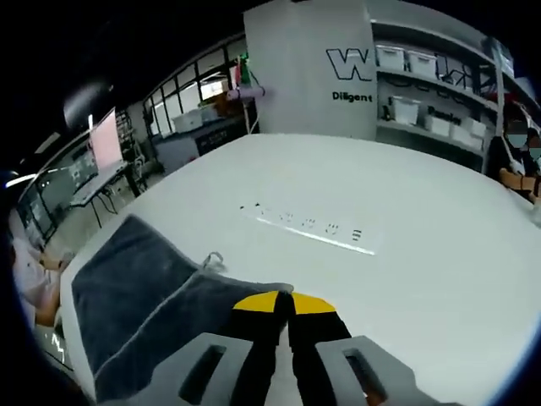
Between the white table at pixel (423, 254) and the surface at (363, 326), the one that lies farther from the camera is the white table at pixel (423, 254).
Comparing how far the white power strip at pixel (318, 228) and the surface at (235, 217) are from the camera, the nearer is the white power strip at pixel (318, 228).
From the lens, the towel at pixel (139, 292) is about 19.8 cm away.
Depth comparison of the surface at (393, 279) and the surface at (313, 106): the farther is the surface at (313, 106).
The surface at (256, 123) sits 248.6 cm from the camera.
The surface at (325, 247) lies at roughly 25.9 cm from the camera.
The distance between the lens and the surface at (192, 320) is 16.4 cm.
